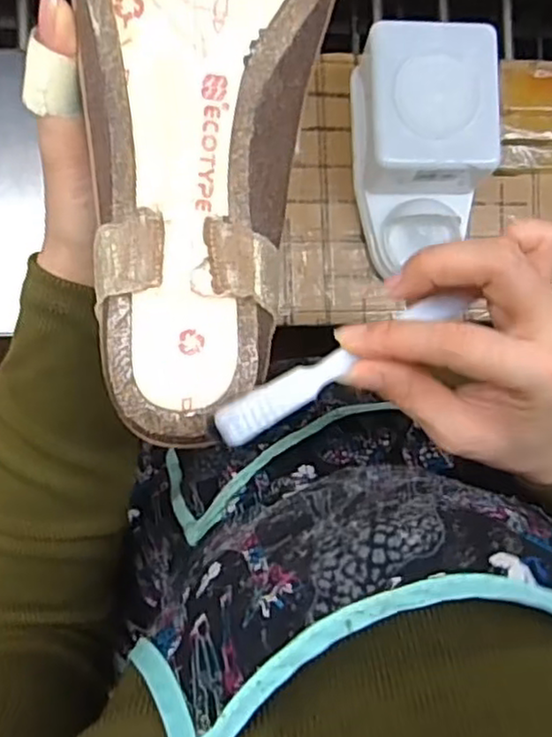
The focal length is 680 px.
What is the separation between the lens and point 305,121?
0.586 metres

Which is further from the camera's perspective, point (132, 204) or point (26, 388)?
point (26, 388)

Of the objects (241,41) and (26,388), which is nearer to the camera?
(241,41)

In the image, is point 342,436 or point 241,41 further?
point 342,436

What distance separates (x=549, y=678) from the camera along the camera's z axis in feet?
0.681

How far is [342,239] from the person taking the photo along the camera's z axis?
594 millimetres

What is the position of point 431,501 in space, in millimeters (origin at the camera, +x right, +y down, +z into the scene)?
(59, 50, 249)

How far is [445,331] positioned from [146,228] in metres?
0.115

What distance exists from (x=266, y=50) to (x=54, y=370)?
166mm

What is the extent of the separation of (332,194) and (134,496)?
0.301 m

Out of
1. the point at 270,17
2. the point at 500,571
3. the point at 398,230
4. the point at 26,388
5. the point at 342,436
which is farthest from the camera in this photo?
the point at 398,230

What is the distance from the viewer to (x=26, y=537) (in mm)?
344

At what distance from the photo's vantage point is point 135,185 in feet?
0.829

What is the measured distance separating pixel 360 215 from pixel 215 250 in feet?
1.139

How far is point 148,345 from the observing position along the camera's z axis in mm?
259

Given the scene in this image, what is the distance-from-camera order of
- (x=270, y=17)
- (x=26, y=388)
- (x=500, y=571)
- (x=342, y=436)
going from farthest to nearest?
(x=342, y=436)
(x=26, y=388)
(x=270, y=17)
(x=500, y=571)

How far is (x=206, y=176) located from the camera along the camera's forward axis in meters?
0.253

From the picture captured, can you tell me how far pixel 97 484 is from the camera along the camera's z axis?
35.0cm

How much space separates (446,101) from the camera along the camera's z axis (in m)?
0.484

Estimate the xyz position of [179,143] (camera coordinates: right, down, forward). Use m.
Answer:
(-0.034, -0.081, 0.249)

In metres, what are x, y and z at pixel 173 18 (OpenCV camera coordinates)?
(-0.034, -0.121, 0.238)
